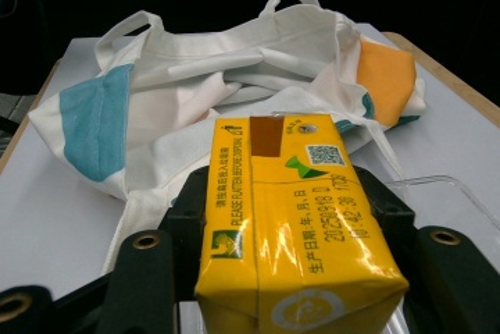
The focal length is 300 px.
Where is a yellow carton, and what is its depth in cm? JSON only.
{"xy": [300, 274], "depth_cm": 5.8}
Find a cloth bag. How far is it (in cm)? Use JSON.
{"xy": [124, 124], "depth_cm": 19.4}
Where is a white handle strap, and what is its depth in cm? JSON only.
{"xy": [140, 18], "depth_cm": 32.9}
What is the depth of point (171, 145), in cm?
22.0
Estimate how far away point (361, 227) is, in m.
0.066
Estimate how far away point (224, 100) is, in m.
0.328
